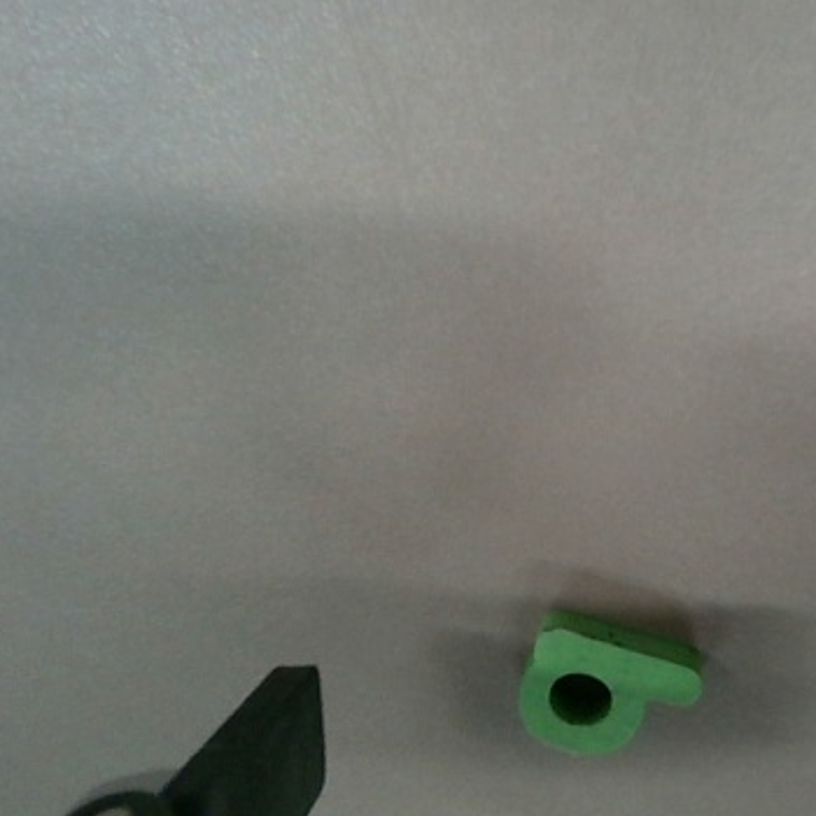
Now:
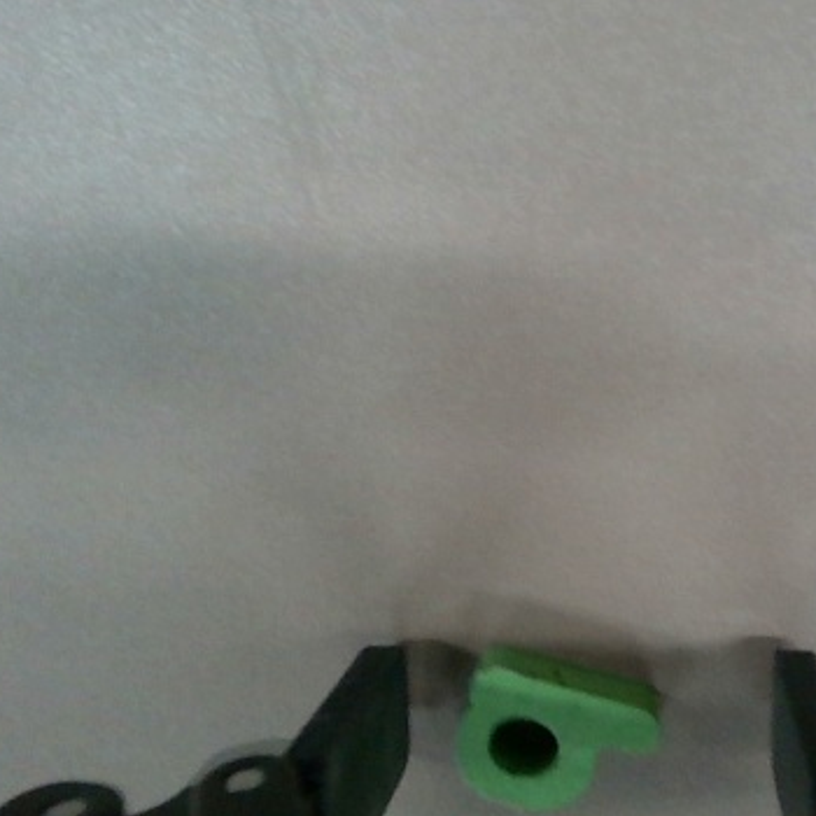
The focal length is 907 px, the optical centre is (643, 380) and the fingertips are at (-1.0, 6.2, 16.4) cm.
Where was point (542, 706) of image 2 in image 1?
[598, 663]
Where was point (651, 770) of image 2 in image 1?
[692, 720]
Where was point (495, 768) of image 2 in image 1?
[554, 717]
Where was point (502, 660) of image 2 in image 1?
[562, 623]
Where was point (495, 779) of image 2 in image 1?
[554, 727]
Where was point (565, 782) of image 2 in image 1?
[616, 730]
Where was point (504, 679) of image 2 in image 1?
[565, 639]
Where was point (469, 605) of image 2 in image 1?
[528, 570]
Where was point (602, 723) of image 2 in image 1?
[651, 679]
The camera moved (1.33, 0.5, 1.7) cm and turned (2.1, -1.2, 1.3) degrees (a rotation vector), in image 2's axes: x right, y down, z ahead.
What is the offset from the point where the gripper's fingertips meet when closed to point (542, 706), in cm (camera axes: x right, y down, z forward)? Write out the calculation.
In image 1: (598, 663)
Lens distortion: small
With the camera's turn undone = (598, 663) rotated by (-2.1, 1.2, -1.3) degrees = (623, 700)
Disparity in x = 623 - 542 = 81 px
Pixels from centre = 623 - 643 = -20 px
Depth = (focal length * move right - pixels from centre * move ahead) / disparity = (907 * 1.33 - (-20) * 1.7) / 81 = (1206.31 - (-34)) / 81 = 1240.31 / 81 = 15.3 cm
Right of the camera = (x - centre x) * depth / focal length = (542 - 643) * 15.3 / 907 = -1.7 cm
Down from the camera = (y - centre y) * depth / focal length = (706 - 380) * 15.3 / 907 = 5.5 cm
From the fingertips = (right, down, depth) - fingertips = (-1.7, 5.5, 15.3) - (-1.0, 6.2, 16.4) = (-0.7, -0.7, -1.1) cm
Would closing now pinch that exact spot? yes
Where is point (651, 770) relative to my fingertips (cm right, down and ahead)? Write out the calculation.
In image 1: (692, 720)
Lens distortion: small
With the camera's turn undone = (692, 720) rotated by (-2.1, 1.2, -1.3) degrees = (720, 758)
Disparity in x = 720 - 651 = 69 px
Pixels from centre = 720 - 643 = 77 px
Depth = (focal length * move right - pixels from centre * move ahead) / disparity = (907 * 1.33 - 77 * 1.7) / 69 = (1206.31 - 130.9) / 69 = 1075.41 / 69 = 15.6 cm
Right of the camera = (x - centre x) * depth / focal length = (651 - 643) * 15.6 / 907 = 0.1 cm
Down from the camera = (y - centre y) * depth / focal length = (770 - 380) * 15.6 / 907 = 6.7 cm
From the fingertips = (right, down, depth) - fingertips = (0.1, 6.7, 15.6) - (-1.0, 6.2, 16.4) = (1.1, 0.5, -0.8) cm
Would closing now pinch that exact spot? yes
